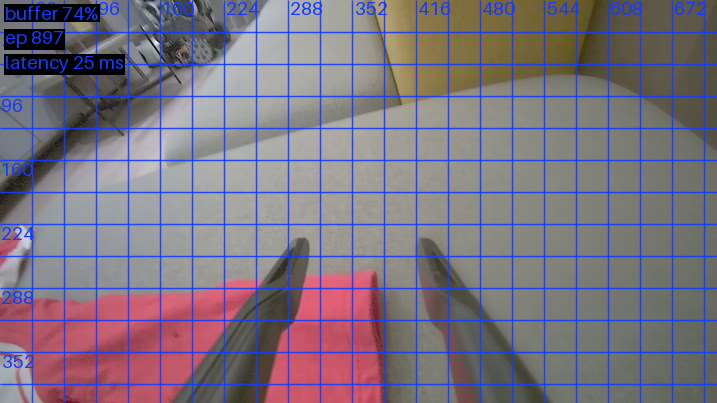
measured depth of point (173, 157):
24.8 in
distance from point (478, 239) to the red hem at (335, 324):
5.2 in
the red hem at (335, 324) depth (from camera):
7.3 in
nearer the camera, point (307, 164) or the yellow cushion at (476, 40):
point (307, 164)
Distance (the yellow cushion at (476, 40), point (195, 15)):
113.6 in
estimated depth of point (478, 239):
8.9 in
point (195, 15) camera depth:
90.5 in
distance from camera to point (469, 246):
8.8 in
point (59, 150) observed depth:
81.0 in
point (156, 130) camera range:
66.4 in
